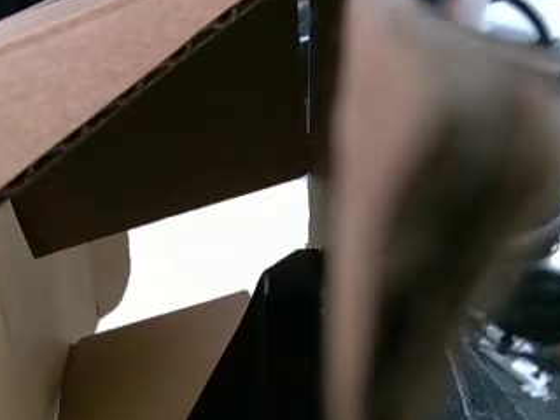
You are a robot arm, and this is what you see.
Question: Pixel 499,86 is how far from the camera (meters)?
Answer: Roughly 0.081 meters.

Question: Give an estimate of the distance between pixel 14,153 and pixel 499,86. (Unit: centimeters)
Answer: The distance is about 5.5 centimeters.

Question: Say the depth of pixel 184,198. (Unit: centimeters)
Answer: Maybe 12.4 centimeters.

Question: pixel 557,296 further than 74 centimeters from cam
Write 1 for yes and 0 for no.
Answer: 0

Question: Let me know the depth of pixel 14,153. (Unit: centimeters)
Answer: I'd say 5.1 centimeters.

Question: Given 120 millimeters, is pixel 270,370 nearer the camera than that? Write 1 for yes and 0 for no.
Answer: 1

